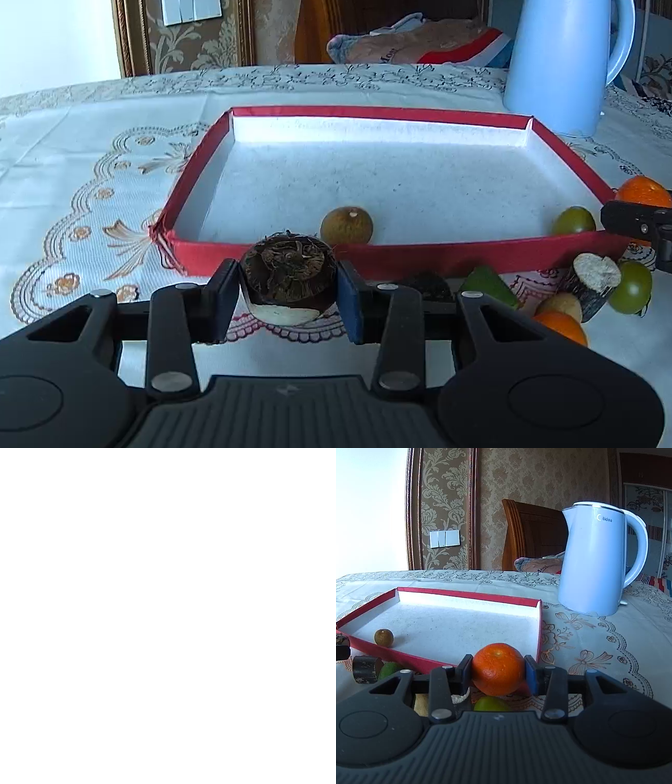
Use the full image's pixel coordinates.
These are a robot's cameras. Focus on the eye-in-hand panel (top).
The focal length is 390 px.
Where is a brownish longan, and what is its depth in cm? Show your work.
Pixel: (346, 225)
Endpoints: (320, 226), (373, 224)
Span in the image = sqrt((373 - 320)^2 + (226 - 224)^2) = 53 px
Physical span ≈ 3.1 cm
Distance = focal length * physical span / span in the image = 390 * 3.1 / 53 = 22.8 cm
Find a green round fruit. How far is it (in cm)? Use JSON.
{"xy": [572, 221], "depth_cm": 20.2}
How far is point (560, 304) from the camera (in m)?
0.154
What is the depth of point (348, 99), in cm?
47.4
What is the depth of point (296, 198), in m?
0.288
